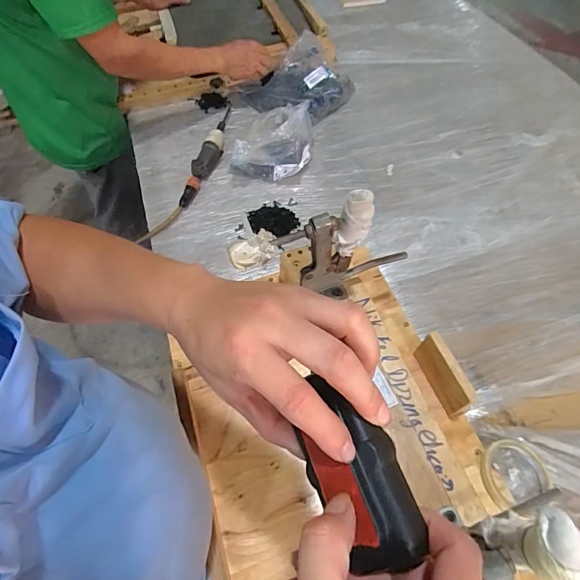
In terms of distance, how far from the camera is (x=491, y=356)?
2.240 ft

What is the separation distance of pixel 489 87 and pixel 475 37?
0.858ft

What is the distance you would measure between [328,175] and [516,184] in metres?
0.41

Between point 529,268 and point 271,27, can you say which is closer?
point 529,268

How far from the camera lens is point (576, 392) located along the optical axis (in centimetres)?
65.5

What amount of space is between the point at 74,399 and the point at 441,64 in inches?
48.84

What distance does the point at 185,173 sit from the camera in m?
0.88

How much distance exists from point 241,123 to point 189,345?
84.8cm

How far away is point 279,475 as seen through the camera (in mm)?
593

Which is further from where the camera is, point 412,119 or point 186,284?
point 412,119

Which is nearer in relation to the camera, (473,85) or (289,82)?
(289,82)

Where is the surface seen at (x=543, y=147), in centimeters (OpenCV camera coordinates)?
(58.2, -33.5, 89.4)

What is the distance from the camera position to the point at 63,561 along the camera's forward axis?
241 millimetres

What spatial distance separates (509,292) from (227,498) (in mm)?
576

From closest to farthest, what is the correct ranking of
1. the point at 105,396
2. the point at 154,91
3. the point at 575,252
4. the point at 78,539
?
1. the point at 78,539
2. the point at 105,396
3. the point at 575,252
4. the point at 154,91

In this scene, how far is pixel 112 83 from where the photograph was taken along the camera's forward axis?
80.5 centimetres

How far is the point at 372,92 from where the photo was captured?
1012 mm

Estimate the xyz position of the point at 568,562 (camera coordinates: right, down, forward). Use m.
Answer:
(0.173, 0.165, 0.280)

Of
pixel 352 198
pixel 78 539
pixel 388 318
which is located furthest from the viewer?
pixel 388 318

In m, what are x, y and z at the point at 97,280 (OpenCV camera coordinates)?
(-0.157, -0.011, 0.319)

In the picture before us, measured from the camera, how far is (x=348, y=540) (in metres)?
0.21

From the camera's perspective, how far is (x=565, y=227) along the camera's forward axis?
0.80 m

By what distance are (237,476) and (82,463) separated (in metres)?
0.34
